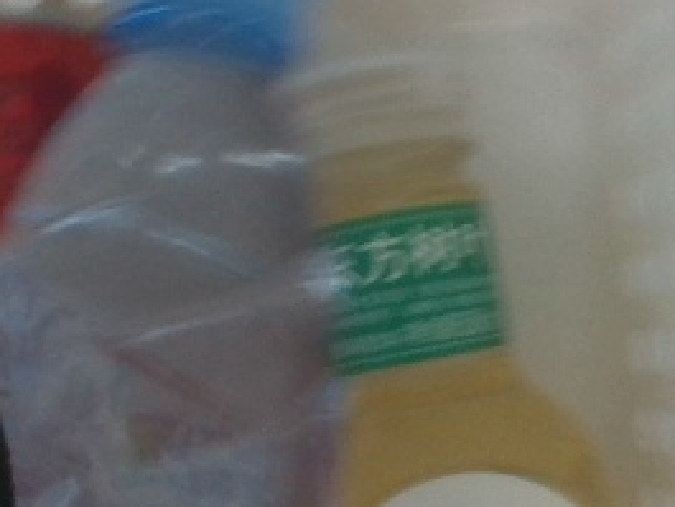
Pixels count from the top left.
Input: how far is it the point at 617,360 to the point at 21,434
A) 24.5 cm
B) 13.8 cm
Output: B
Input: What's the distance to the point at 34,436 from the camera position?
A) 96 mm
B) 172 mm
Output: B
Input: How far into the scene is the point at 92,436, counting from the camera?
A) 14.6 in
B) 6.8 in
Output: B
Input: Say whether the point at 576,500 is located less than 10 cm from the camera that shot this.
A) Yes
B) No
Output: B
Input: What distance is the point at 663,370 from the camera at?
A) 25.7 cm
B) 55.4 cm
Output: A
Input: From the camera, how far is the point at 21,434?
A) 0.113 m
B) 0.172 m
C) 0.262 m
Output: B
